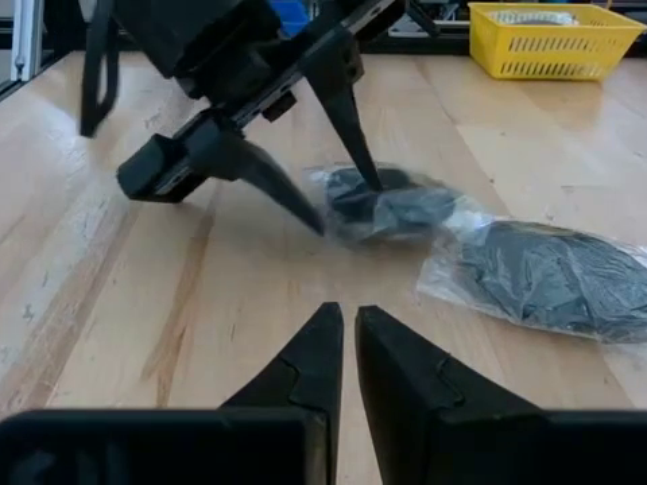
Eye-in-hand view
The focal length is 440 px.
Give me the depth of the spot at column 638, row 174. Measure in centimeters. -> It's 33.4 cm away.
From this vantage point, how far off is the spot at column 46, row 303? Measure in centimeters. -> About 20.7 cm from the camera.
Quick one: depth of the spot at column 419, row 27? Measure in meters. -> It's about 0.557 m away.
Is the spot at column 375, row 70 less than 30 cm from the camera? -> Nope.
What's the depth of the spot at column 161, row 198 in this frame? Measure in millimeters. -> Somewhere near 257 mm.
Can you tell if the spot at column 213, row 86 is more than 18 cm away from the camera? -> Yep.
